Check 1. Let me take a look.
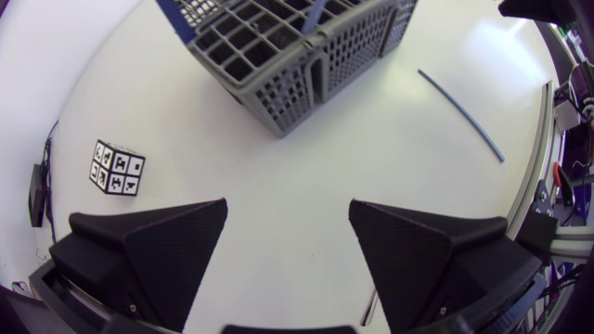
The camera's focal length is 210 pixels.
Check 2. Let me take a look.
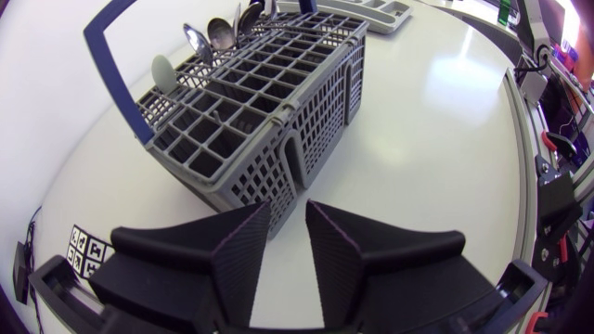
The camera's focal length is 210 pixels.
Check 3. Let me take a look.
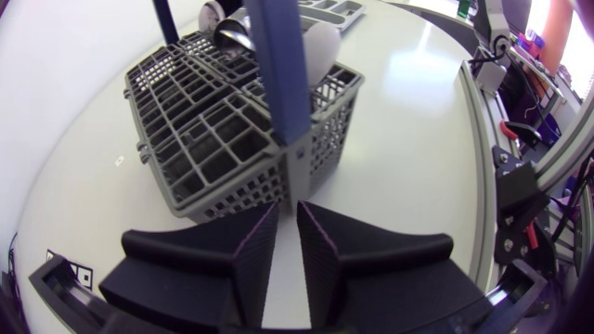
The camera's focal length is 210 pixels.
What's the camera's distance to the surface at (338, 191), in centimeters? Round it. 22
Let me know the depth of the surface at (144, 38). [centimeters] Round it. 51
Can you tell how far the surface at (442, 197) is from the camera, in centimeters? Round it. 20
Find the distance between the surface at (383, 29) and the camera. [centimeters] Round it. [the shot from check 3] 47
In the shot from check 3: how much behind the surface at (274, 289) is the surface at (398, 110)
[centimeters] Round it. 12
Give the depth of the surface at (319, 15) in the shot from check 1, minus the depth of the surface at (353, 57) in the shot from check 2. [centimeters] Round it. -7
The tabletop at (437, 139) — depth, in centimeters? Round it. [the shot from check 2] 22
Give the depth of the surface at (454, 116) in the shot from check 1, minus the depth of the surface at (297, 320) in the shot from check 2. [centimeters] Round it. 6
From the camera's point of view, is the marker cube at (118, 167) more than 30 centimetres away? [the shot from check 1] No.
